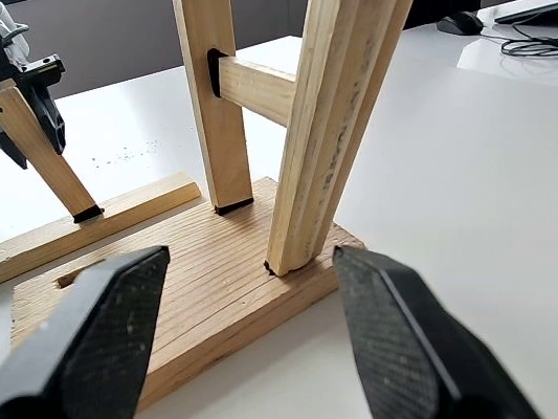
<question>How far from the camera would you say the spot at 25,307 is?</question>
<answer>It's about 21.2 cm away.</answer>
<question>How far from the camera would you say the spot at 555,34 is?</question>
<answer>It's about 65.0 cm away.</answer>
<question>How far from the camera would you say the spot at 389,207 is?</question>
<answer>It's about 29.2 cm away.</answer>
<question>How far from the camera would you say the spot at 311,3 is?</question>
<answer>It's about 12.2 cm away.</answer>
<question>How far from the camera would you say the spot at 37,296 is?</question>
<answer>It's about 21.9 cm away.</answer>
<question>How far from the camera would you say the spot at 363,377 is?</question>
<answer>It's about 8.1 cm away.</answer>
